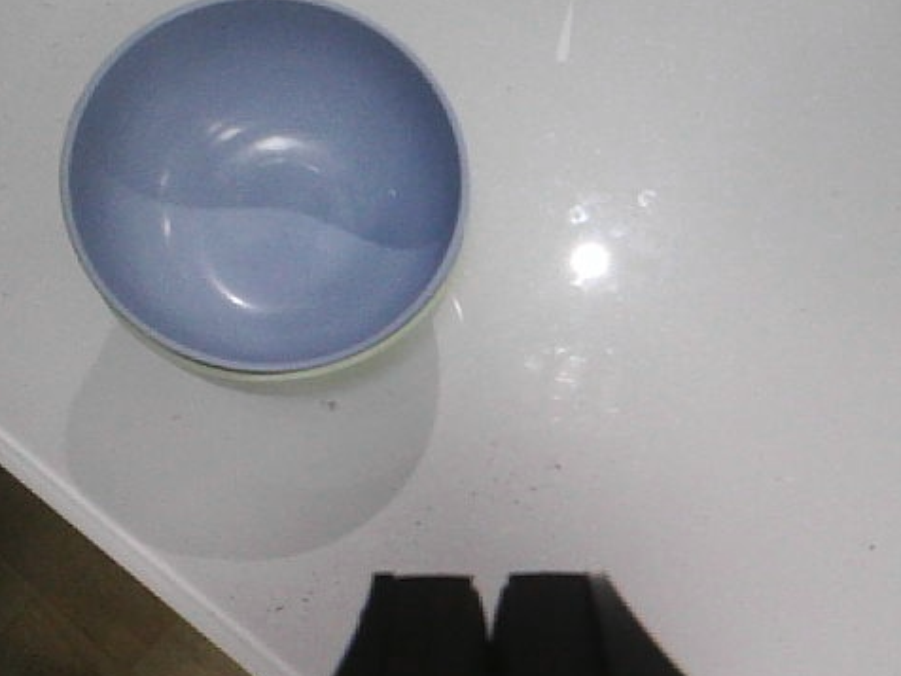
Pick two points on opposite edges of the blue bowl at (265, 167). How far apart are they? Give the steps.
Actual span ≈ 13.4 cm
Edge pixels: (63, 183), (464, 183)
Span in the image = 464 - 63 = 401 px
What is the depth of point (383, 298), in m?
0.355
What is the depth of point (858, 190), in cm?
41.0
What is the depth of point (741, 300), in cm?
38.7
